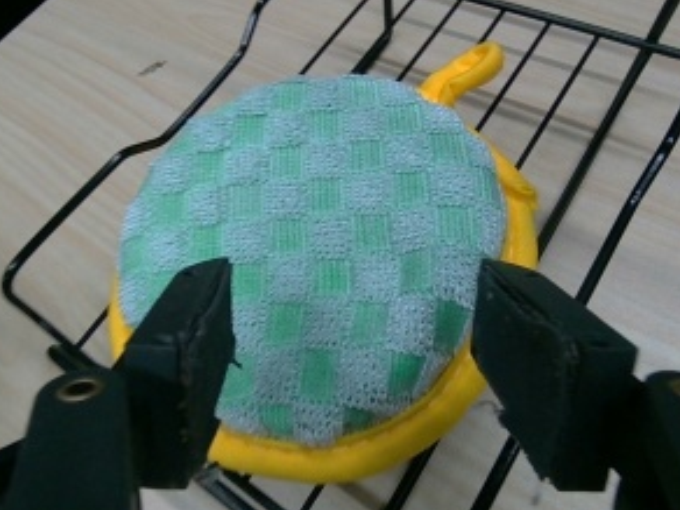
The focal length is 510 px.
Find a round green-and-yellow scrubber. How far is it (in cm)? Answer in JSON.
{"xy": [331, 182], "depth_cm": 13.4}
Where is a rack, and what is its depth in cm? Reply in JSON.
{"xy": [455, 15], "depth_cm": 24.0}
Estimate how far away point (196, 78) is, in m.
0.257
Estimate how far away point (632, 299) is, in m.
0.170
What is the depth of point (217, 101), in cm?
24.7
